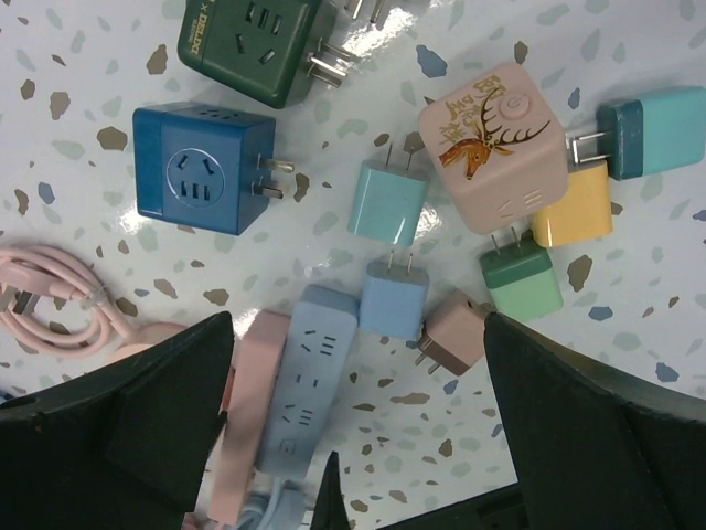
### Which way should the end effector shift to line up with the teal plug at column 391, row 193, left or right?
right

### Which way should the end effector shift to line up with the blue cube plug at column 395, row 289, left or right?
right

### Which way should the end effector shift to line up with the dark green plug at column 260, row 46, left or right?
left

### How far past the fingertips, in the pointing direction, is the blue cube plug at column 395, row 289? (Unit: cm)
8.9 cm

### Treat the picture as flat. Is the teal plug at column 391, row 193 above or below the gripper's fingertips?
above

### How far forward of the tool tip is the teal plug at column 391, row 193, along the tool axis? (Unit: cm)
11.6 cm

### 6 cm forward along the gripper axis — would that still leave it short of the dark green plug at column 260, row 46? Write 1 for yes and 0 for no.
1

